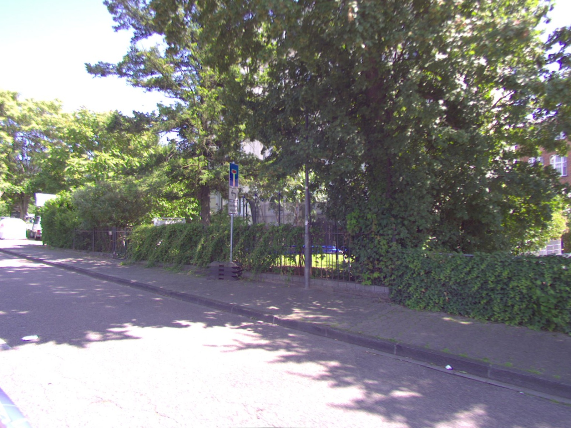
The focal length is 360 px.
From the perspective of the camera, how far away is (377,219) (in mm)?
7084

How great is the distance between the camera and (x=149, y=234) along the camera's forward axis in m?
11.9

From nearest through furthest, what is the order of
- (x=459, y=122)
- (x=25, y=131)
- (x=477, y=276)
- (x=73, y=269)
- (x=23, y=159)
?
(x=477, y=276) → (x=459, y=122) → (x=73, y=269) → (x=25, y=131) → (x=23, y=159)

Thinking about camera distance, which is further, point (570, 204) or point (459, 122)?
point (570, 204)

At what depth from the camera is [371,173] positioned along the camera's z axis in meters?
7.22

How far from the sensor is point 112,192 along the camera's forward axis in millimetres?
15750

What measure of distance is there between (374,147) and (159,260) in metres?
8.02

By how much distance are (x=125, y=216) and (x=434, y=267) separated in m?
13.3

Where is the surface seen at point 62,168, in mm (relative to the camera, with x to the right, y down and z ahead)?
(-16846, -3350, 26280)

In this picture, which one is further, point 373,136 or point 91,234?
point 91,234

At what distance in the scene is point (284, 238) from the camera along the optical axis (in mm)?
8660

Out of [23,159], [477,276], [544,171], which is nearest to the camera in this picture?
[477,276]

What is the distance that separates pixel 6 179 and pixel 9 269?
29.1 m

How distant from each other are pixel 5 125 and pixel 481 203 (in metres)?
38.2

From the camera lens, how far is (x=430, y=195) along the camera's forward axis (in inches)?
252

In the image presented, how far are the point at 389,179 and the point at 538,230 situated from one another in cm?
403

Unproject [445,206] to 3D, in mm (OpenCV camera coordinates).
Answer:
(3516, -166, 7988)

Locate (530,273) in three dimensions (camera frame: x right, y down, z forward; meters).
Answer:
(3.53, 0.84, 5.27)

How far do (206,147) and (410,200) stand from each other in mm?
8047

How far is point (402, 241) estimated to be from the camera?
7024 mm

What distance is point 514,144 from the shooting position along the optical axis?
713cm

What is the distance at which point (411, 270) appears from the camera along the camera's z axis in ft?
20.9

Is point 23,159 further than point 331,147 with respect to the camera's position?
Yes
